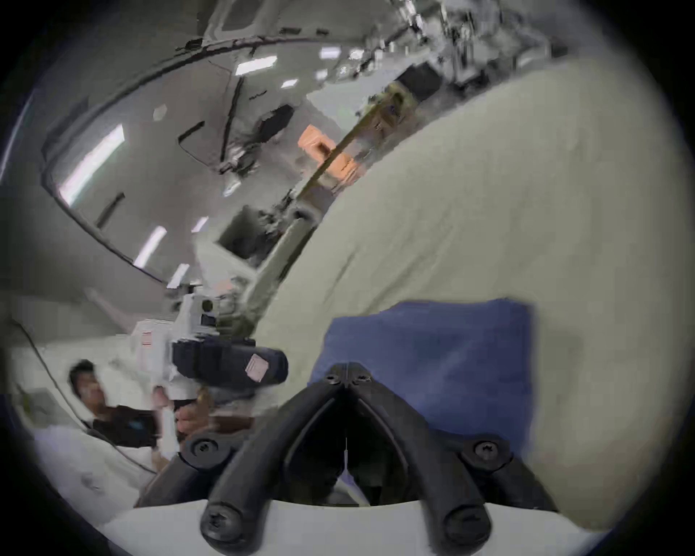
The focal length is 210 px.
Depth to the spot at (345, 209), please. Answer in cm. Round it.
It's about 90 cm away.
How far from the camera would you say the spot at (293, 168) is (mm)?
About 7003 mm.
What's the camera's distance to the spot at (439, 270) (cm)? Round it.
Approximately 21 cm.
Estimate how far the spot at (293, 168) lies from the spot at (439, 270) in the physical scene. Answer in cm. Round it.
Around 829 cm.
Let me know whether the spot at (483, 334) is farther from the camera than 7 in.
No
